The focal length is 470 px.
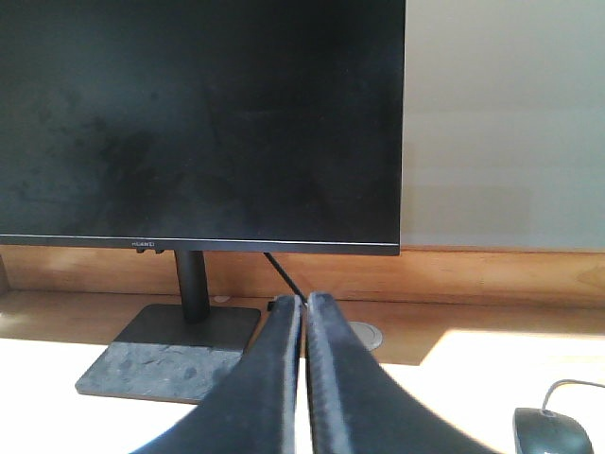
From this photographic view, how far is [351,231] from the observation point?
46.5 centimetres

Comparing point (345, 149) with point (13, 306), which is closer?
point (345, 149)

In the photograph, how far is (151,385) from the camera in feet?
1.735

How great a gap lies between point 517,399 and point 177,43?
1.604 ft

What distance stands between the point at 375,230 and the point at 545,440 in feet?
0.761

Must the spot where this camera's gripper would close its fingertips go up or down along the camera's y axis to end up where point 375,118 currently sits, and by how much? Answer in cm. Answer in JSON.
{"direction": "up", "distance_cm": 11.6}

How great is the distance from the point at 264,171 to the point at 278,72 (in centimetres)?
9.6

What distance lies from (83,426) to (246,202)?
11.09 inches

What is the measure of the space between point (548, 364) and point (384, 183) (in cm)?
29.6

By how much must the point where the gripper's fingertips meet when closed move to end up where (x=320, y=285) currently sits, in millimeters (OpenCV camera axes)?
(25, 78, 570)

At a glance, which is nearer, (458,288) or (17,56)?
(17,56)

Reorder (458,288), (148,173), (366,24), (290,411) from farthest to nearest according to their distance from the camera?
1. (458,288)
2. (148,173)
3. (366,24)
4. (290,411)

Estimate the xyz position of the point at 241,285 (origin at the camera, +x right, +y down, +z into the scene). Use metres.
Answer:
(-0.095, 0.111, 0.714)

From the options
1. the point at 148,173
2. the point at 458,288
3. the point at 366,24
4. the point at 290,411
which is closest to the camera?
the point at 290,411

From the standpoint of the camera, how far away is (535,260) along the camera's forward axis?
623mm

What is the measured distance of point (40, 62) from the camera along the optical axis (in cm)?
46.5

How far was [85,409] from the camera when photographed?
50.6 centimetres

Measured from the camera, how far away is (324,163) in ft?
1.476

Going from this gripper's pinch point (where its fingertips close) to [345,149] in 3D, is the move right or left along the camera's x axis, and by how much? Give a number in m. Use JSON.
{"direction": "right", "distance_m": 0.039}

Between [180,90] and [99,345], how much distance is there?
1.210 feet

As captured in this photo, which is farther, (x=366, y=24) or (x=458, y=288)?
(x=458, y=288)

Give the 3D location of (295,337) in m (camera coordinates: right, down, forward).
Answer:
(-0.002, 0.025, 0.094)

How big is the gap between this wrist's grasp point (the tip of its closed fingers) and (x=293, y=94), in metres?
0.346

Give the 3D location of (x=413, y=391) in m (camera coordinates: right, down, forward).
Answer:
(0.118, 0.194, 0.511)

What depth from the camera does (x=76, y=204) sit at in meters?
0.520

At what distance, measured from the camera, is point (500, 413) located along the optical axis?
46.9 cm

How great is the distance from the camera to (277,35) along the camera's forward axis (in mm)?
424
